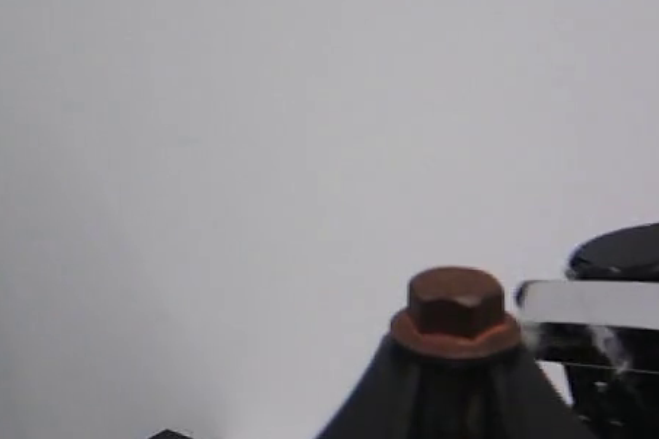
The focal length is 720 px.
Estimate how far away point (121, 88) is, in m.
0.800
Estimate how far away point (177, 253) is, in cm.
80.8
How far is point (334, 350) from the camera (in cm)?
76.1
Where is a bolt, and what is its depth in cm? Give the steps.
Pixel: (455, 301)
Endpoints: (408, 302), (503, 302)
Size in the image = 503 - 408 = 95 px
True size ~ 1.3 cm
Depth = focal length * true size / size in the image = 720 * 1.3 / 95 = 9.9 cm
